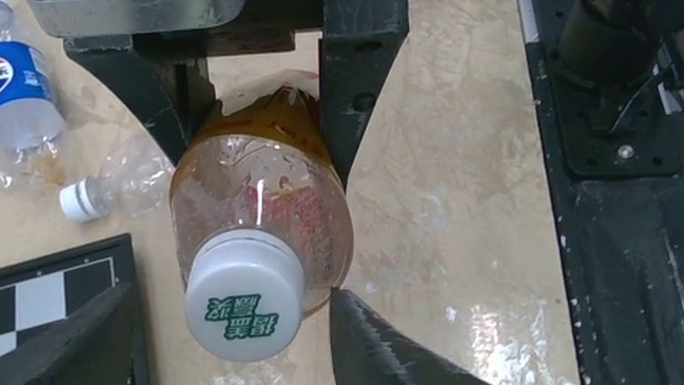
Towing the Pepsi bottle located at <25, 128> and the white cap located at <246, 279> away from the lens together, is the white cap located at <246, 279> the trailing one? Yes.
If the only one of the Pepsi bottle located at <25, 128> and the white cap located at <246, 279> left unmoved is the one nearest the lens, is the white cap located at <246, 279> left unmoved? Yes.
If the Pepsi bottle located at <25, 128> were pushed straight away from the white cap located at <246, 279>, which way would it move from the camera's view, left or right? Left.
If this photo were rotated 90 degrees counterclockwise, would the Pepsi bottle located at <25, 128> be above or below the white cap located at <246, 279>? Below.
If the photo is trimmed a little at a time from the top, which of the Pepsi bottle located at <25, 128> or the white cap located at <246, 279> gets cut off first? The Pepsi bottle.
